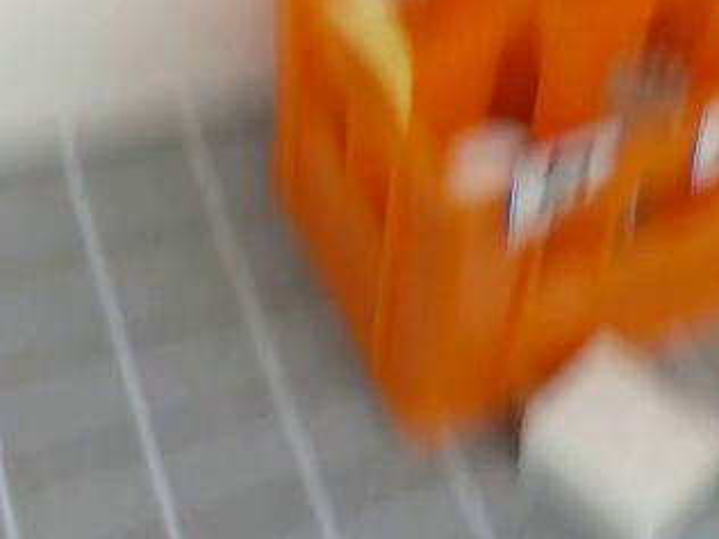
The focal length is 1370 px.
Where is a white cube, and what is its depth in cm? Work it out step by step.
Location: (617, 449)
Edges: (547, 385), (694, 508)
Size in the image = √((694 - 547)² + (508 - 385)²) = 192 px
Actual size ≈ 6.4 cm
Depth = focal length · actual size / size in the image = 1370 · 6.4 / 192 = 45.7 cm
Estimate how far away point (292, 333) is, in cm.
51.3
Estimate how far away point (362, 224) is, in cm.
45.6
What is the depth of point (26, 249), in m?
0.528
